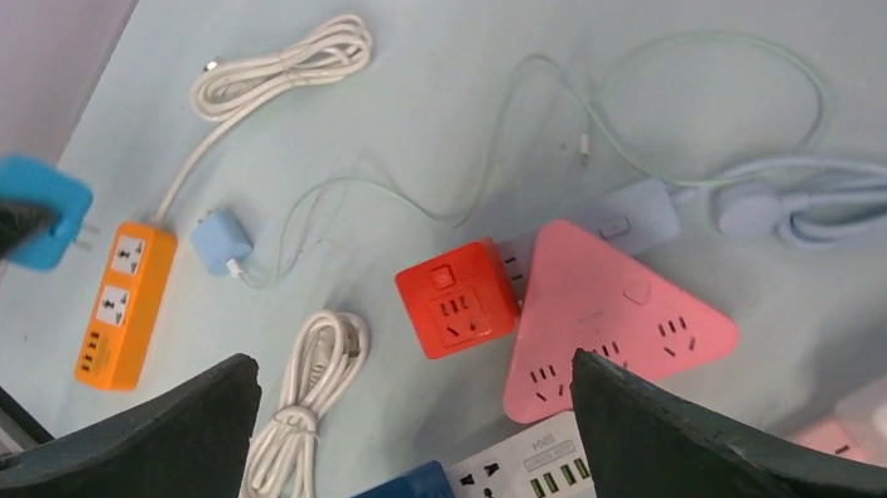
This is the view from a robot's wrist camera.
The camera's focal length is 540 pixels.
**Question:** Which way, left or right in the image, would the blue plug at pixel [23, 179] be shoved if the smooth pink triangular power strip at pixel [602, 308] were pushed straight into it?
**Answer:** left

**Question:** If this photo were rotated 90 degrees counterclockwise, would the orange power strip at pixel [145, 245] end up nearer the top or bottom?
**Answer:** bottom

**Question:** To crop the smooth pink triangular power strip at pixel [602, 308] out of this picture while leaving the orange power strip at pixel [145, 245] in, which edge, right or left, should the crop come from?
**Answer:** right

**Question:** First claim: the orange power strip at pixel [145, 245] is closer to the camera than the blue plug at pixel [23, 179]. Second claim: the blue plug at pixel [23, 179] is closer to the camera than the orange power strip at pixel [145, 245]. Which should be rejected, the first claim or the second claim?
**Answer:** the first claim

